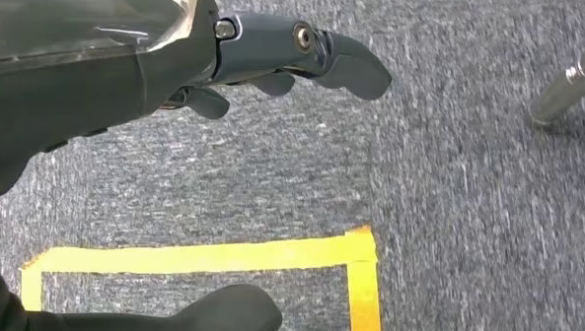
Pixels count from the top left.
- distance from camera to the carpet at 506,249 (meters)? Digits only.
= 0.471
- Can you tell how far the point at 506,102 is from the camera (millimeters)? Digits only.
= 509
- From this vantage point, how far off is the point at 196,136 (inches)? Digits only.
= 20.8
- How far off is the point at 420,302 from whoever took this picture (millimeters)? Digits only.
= 464
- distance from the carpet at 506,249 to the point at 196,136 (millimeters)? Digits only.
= 381
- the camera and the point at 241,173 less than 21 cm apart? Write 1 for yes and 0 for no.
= 0
